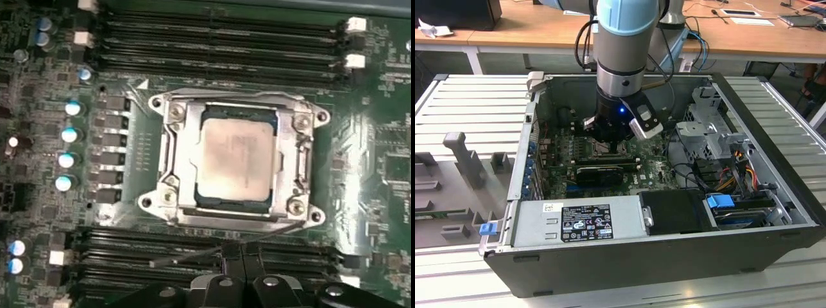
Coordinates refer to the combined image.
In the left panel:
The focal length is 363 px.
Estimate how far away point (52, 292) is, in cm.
19.5
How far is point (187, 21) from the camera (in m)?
0.209
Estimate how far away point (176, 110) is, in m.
0.201
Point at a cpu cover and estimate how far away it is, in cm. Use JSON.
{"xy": [295, 134], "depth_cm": 19.9}
